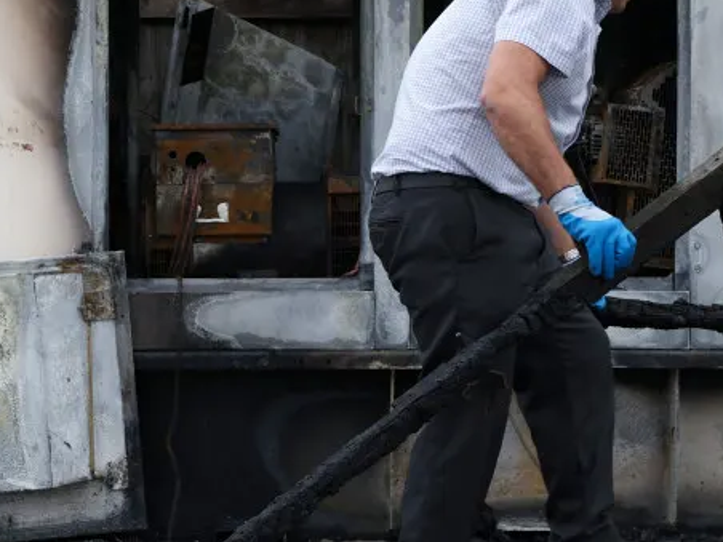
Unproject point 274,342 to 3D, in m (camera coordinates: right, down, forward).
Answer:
(-0.28, 0.23, 5.51)

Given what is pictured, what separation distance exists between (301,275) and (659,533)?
5.80ft

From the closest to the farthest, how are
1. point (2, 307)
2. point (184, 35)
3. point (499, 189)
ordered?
1. point (499, 189)
2. point (2, 307)
3. point (184, 35)

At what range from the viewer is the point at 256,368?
17.9 feet

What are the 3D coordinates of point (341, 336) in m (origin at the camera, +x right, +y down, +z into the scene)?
(-0.06, 0.21, 5.51)

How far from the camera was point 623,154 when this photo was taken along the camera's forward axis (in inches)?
235

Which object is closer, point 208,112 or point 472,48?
point 472,48

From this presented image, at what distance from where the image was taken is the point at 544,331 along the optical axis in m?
4.17

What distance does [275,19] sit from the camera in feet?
25.1

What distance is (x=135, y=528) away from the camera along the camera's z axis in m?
5.40

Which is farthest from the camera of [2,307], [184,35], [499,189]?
[184,35]

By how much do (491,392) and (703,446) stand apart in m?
1.81

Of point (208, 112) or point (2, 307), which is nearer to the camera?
point (2, 307)

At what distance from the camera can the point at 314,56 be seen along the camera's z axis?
6.54m

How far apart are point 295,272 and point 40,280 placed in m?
1.42

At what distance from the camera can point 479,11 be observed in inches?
161

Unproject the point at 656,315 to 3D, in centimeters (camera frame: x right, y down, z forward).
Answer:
(70, 11, 406)

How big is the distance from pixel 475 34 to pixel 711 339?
1.85m

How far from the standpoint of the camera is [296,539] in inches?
221

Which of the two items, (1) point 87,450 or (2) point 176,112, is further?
(2) point 176,112

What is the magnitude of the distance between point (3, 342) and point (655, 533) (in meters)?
2.14

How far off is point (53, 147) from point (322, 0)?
2.42m

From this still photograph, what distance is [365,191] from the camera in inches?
227
